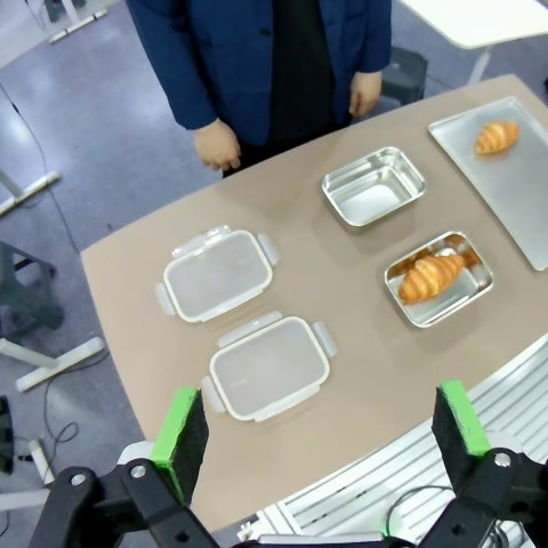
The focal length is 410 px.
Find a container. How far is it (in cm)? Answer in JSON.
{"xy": [268, 365], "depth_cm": 69.5}
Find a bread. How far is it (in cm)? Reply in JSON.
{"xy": [433, 274], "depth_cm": 71.4}
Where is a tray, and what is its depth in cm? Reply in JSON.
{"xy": [545, 202], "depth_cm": 83.6}
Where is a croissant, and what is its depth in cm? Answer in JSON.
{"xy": [497, 137], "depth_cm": 84.1}
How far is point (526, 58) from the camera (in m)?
2.329
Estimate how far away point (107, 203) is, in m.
1.795
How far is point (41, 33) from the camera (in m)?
2.365
